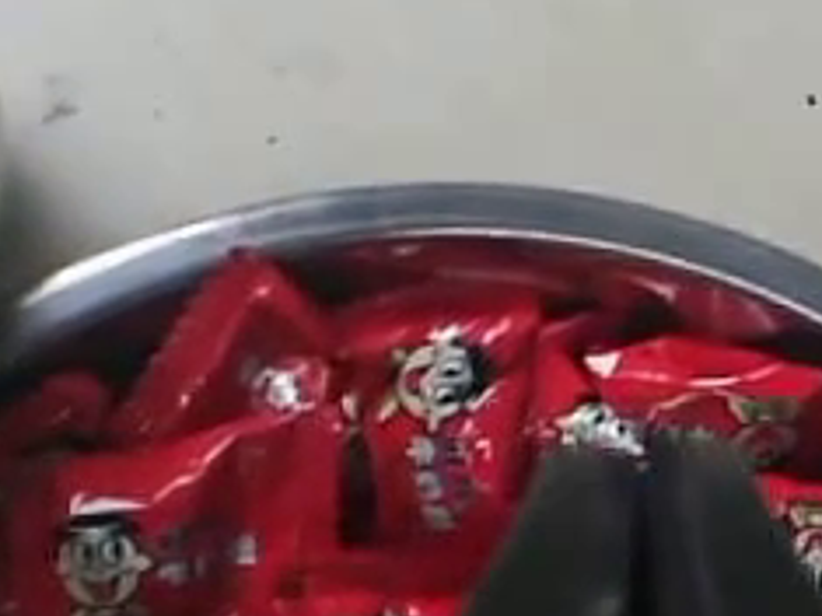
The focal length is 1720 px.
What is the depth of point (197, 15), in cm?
28.7
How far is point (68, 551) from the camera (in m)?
0.218
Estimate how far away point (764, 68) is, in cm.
30.1
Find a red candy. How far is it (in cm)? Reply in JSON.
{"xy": [435, 355], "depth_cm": 22.7}
